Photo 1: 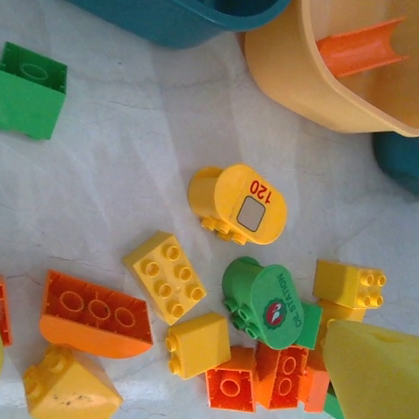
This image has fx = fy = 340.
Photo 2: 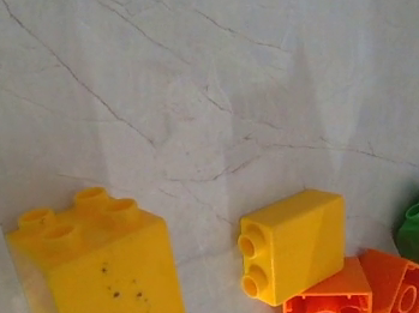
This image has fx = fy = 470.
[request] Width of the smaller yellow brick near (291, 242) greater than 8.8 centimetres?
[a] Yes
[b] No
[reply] b
